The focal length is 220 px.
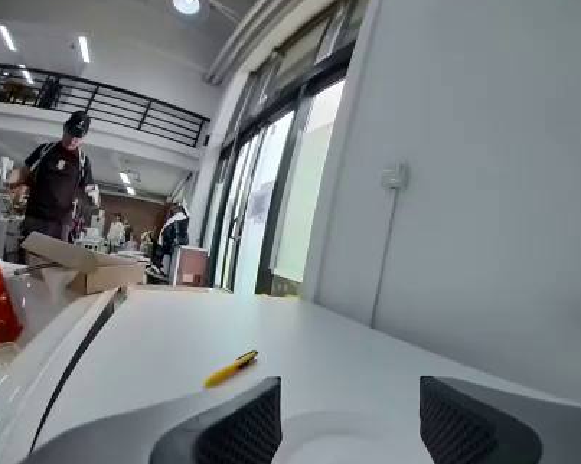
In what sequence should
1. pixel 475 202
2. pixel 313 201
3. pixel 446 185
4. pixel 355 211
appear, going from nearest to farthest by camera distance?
pixel 475 202, pixel 446 185, pixel 355 211, pixel 313 201

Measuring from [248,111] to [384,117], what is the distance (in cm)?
388.0

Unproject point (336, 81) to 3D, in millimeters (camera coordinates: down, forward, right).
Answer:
(-1416, 1873, 345)

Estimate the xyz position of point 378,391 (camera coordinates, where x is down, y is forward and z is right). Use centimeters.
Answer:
(22.0, 23.3, 11.1)

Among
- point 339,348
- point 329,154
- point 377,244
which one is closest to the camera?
point 339,348

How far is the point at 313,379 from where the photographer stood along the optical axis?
26.6cm

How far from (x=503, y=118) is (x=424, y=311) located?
25.13 inches

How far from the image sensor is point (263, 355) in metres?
0.336

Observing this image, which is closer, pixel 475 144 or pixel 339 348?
pixel 339 348

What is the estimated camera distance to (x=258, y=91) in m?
4.061

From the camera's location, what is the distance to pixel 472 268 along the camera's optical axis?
42.8 centimetres

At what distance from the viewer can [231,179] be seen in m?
3.582

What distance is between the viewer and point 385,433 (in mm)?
144

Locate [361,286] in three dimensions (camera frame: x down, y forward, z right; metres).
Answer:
(0.186, 0.715, 0.242)

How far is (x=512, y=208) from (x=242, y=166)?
317.1cm

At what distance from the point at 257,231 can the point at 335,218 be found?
1.550m

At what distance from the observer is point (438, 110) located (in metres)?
0.616

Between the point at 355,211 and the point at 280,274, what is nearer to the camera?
the point at 355,211

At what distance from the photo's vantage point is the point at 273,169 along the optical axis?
2388mm

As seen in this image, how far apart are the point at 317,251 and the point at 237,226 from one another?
1965 millimetres

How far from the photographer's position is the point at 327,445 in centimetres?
13.5

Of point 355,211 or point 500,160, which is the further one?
point 355,211

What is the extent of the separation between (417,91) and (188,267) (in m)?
3.622
